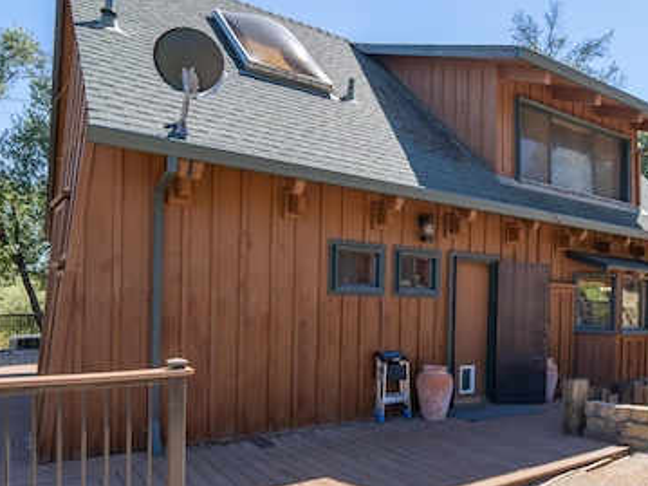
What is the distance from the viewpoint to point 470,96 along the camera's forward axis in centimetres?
758

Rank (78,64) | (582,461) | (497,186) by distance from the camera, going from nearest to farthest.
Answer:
(582,461)
(78,64)
(497,186)

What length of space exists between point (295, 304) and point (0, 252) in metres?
13.4

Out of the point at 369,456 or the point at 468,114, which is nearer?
the point at 369,456

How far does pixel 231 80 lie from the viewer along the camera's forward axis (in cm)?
588

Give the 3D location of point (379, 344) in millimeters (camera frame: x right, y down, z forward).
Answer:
(610, 1078, 5650)

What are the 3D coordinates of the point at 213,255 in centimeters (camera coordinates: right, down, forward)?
(-93, 12, 479)

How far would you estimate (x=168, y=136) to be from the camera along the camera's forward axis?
425 cm

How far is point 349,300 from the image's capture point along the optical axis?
5460mm

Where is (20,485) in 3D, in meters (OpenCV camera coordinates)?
(-2.04, 1.65, 3.75)

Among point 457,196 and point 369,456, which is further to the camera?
point 457,196

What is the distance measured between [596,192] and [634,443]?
15.0ft

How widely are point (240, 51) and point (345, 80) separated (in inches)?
63.5

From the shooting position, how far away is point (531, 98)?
7454mm

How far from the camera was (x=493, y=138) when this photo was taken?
719 cm

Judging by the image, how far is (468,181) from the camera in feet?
20.7

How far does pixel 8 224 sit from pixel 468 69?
1300cm

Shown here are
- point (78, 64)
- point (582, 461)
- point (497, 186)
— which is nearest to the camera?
point (582, 461)

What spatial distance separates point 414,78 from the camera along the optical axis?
28.2 ft

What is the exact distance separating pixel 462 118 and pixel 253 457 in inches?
217

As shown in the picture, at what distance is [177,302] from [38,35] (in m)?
16.1

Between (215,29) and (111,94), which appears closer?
(111,94)

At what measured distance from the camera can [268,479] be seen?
12.5 ft
